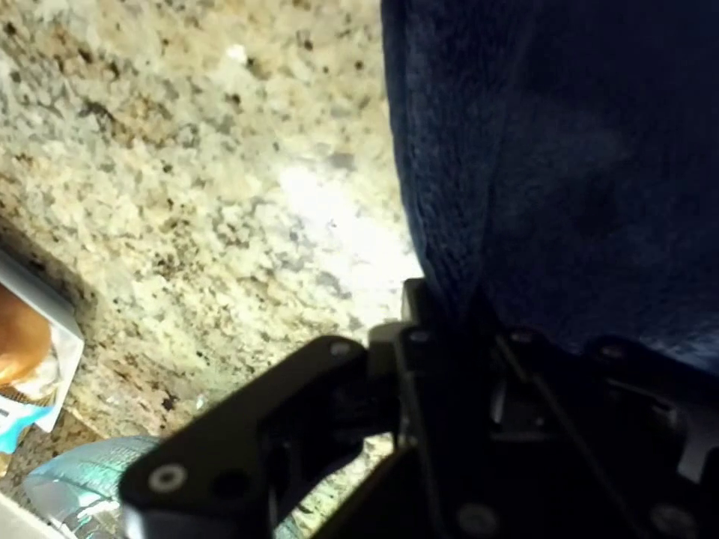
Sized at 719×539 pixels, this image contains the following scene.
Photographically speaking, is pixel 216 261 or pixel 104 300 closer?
pixel 216 261

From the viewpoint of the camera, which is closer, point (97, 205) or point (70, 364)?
point (97, 205)

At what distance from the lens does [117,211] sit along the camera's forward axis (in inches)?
13.98

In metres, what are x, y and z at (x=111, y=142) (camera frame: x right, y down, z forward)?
(-0.146, -0.075, 0.318)

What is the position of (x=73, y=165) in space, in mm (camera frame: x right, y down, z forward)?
(-182, -66, 344)

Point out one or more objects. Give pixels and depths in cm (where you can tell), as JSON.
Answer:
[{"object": "speckled countertop", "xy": [198, 187], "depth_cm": 31.3}, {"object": "towel", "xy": [610, 164]}]

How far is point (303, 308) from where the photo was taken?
341 mm

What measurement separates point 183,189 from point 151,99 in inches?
2.13

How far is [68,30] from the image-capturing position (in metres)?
0.281

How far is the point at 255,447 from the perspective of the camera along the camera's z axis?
91mm

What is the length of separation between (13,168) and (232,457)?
0.369 m

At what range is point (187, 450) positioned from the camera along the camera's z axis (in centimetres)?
8.9

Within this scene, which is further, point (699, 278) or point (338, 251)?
point (338, 251)

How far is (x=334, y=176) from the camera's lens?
0.274 m

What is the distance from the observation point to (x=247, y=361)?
1.322 ft

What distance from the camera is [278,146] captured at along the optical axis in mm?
276

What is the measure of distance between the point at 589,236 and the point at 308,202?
141 mm

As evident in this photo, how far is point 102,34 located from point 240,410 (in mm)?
252
